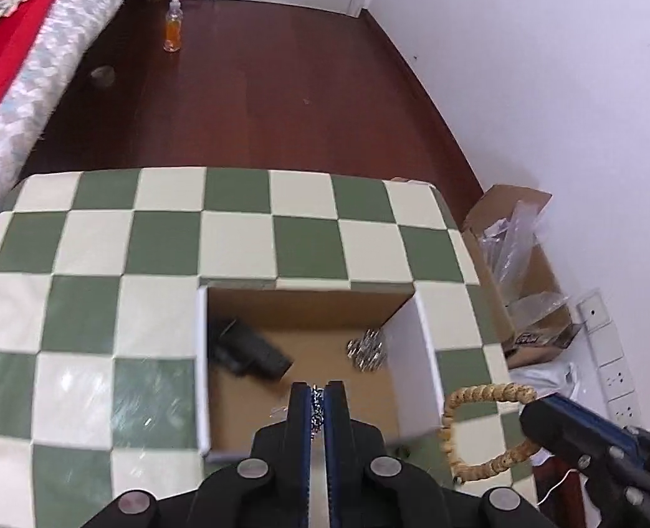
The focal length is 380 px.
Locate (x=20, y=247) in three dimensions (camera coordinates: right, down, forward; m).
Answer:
(-0.317, -0.024, 0.306)

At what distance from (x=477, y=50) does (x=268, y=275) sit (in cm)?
127.3

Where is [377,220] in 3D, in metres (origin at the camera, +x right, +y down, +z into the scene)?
(0.064, -0.054, 0.460)

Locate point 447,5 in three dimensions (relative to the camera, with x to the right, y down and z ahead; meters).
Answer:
(0.517, -1.097, 1.284)

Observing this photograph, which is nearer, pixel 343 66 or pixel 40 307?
pixel 40 307

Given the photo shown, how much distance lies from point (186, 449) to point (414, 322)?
0.220 m

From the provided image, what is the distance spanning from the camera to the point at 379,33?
1844 millimetres

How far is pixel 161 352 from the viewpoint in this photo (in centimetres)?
30.3

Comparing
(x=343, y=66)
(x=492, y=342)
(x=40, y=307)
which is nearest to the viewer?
(x=40, y=307)

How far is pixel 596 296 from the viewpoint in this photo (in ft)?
2.552

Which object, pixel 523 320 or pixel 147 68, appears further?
pixel 147 68

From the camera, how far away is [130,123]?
3.438ft

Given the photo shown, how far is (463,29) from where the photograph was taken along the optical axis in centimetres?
120.8

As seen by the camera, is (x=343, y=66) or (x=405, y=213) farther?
(x=343, y=66)

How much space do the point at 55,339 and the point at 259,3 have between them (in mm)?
2219

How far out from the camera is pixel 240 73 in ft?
4.397

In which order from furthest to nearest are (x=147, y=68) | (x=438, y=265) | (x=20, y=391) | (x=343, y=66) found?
(x=343, y=66), (x=147, y=68), (x=438, y=265), (x=20, y=391)

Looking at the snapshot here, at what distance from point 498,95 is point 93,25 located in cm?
118.8

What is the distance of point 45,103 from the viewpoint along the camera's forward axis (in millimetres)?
462

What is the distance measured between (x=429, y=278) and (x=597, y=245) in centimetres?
66.1

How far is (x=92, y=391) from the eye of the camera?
0.265m

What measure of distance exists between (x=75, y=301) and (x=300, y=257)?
0.232 meters

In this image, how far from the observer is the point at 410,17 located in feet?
5.113
